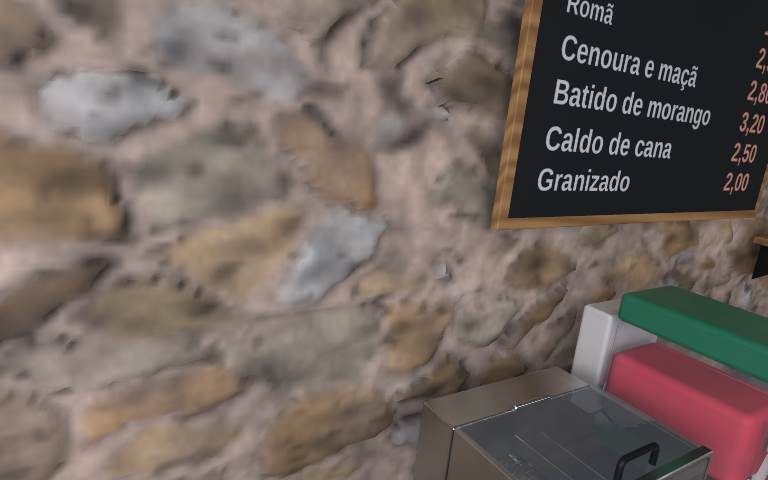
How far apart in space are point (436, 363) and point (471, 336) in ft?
0.335

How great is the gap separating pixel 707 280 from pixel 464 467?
1.264m

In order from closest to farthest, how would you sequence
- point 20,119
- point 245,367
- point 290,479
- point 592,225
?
point 20,119 < point 245,367 < point 290,479 < point 592,225

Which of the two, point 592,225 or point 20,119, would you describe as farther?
point 592,225

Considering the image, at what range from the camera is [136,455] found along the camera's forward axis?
0.830 m

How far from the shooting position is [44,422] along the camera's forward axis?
28.73 inches

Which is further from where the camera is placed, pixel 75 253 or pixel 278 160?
pixel 278 160

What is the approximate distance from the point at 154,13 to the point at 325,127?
0.293 m

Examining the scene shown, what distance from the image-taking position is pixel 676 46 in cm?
119.2

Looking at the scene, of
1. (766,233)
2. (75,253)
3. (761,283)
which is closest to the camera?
(75,253)

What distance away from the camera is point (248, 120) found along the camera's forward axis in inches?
31.00

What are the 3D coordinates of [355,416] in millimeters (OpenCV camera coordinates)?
(-59, 363, 1039)

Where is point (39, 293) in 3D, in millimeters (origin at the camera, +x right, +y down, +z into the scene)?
(-463, 72, 679)

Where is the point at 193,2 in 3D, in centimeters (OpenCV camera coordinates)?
(-26.7, -33.3, 70.9)

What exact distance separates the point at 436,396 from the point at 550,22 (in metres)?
0.817

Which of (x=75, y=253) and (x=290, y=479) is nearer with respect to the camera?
(x=75, y=253)

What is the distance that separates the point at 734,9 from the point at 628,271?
28.16 inches

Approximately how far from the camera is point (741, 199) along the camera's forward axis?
1560 millimetres

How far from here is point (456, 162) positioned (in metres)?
1.010

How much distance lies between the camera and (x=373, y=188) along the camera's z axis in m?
0.917

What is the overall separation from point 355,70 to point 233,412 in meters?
0.634

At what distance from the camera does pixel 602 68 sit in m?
1.079

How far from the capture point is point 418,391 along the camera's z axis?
1.101 meters
